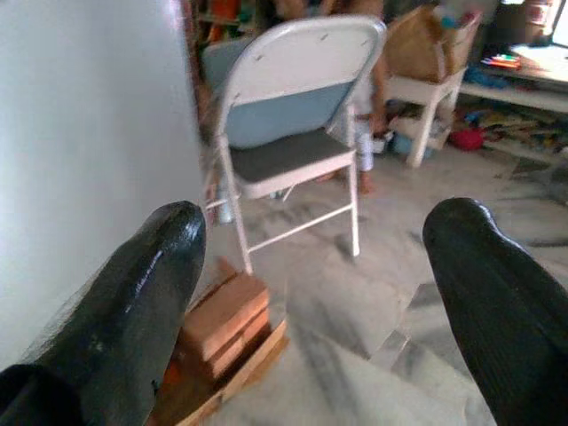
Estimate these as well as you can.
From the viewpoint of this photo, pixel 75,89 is 409 mm away.
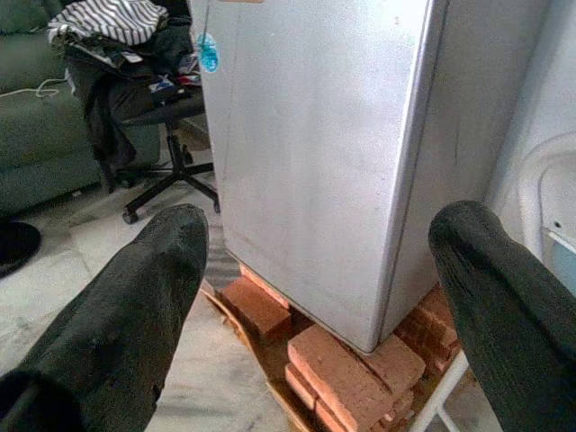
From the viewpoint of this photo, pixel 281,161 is 607 mm away.
